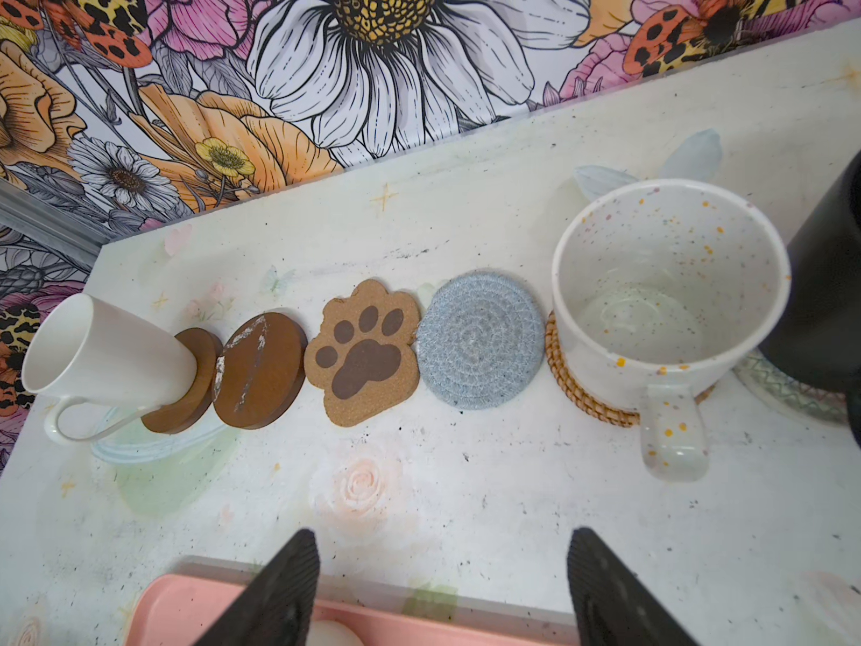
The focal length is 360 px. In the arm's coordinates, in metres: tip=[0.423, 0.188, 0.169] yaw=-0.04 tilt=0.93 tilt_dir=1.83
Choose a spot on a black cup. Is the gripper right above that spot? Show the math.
Black cup: at (852, 245)
Going straight down, the gripper lands at: (530, 523)
Gap right in the picture ≈ 0.144 m
Gap up in the picture ≈ 0.093 m
Picture right, in the arm's axes = (cos(yaw), sin(yaw)) = (cos(-0.04), sin(-0.04)) = (0.999, -0.040)
Picture up, in the arm's axes = (-sin(yaw), cos(yaw)) = (0.040, 0.999)
Move = gap right × picture right + gap up × picture up = 0.144 × (0.999, -0.040) + 0.093 × (0.040, 0.999) = (0.148, 0.087) m
New position = tip + move = (0.423, 0.188) + (0.148, 0.087) = (0.571, 0.275) m
Length of the move = √(0.148² + 0.087²) = 0.172 m
Lined up (within 0.02 m)? 0.172 ≥ 0.02, so no
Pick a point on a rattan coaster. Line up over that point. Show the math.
Rattan coaster: at (608, 415)
Going straight down, the gripper lands at: (530, 523)
Gap right in the picture ≈ 0.057 m
Gap up in the picture ≈ 0.059 m
Picture right, in the arm's axes = (cos(yaw), sin(yaw)) = (cos(-0.04), sin(-0.04)) = (0.999, -0.040)
Picture up, in the arm's axes = (-sin(yaw), cos(yaw)) = (0.040, 0.999)
Move = gap right × picture right + gap up × picture up = 0.057 × (0.999, -0.040) + 0.059 × (0.040, 0.999) = (0.059, 0.057) m
New position = tip + move = (0.423, 0.188) + (0.059, 0.057) = (0.482, 0.245) m
Length of the move = √(0.059² + 0.057²) = 0.082 m
Lined up already (within 0.02 m)? 0.082 ≥ 0.02, so no
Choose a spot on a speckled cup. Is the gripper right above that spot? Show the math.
Speckled cup: at (669, 261)
Going straight down, the gripper lands at: (530, 523)
Gap right in the picture ≈ 0.101 m
Gap up in the picture ≈ 0.131 m
Picture right, in the arm's axes = (cos(yaw), sin(yaw)) = (cos(-0.04), sin(-0.04)) = (0.999, -0.040)
Picture up, in the arm's axes = (-sin(yaw), cos(yaw)) = (0.040, 0.999)
Move = gap right × picture right + gap up × picture up = 0.101 × (0.999, -0.040) + 0.131 × (0.040, 0.999) = (0.106, 0.127) m
New position = tip + move = (0.423, 0.188) + (0.106, 0.127) = (0.529, 0.315) m
Length of the move = √(0.106² + 0.127²) = 0.165 m
Lined up (within 0.02 m)? 0.165 ≥ 0.02, so no
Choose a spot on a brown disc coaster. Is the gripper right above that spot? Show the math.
Brown disc coaster: at (260, 375)
Going straight down, the gripper lands at: (530, 523)
Gap right in the picture ≈ -0.239 m
Gap up in the picture ≈ 0.120 m
Picture right, in the arm's axes = (cos(yaw), sin(yaw)) = (cos(-0.04), sin(-0.04)) = (0.999, -0.040)
Picture up, in the arm's axes = (-sin(yaw), cos(yaw)) = (0.040, 0.999)
Move = gap right × picture right + gap up × picture up = -0.239 × (0.999, -0.040) + 0.120 × (0.040, 0.999) = (-0.234, 0.129) m
New position = tip + move = (0.423, 0.188) + (-0.234, 0.129) = (0.189, 0.317) m
Length of the move = √((-0.234)² + 0.129²) = 0.267 m
Lined up (within 0.02 m)? 0.267 ≥ 0.02, so no
